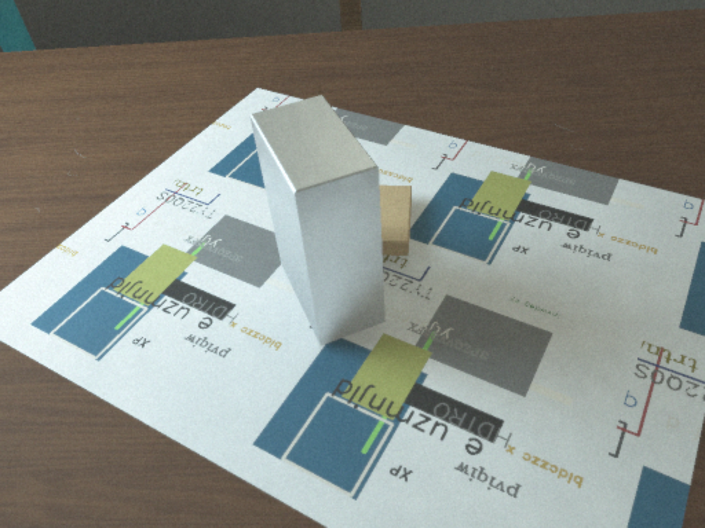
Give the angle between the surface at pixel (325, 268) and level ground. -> 90 deg.
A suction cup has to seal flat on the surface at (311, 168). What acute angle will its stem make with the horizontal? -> 90 deg.
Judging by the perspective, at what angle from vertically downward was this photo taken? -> 45 deg.
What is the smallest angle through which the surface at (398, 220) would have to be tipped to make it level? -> 0 deg.
